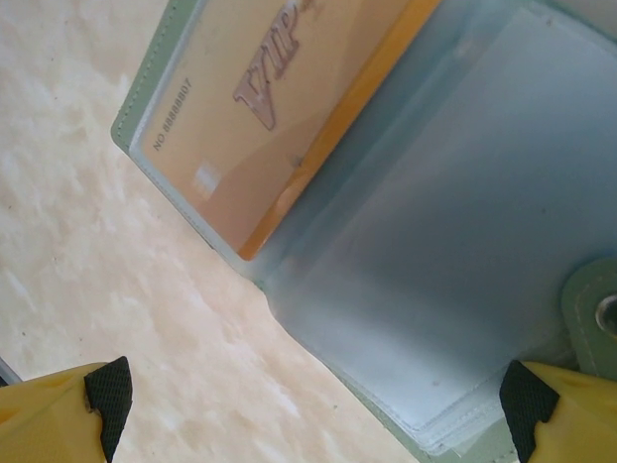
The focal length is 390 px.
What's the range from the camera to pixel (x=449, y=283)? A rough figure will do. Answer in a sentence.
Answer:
That's 0.10 meters.
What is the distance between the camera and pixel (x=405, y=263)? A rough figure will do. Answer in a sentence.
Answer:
It's roughly 0.10 meters from the lens.
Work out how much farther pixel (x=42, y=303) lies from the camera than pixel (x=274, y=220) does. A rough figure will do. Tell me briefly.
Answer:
0.08 meters farther.
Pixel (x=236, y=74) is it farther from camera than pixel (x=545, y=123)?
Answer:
yes
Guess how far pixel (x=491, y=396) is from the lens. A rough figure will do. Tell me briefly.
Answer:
About 0.10 meters from the camera.
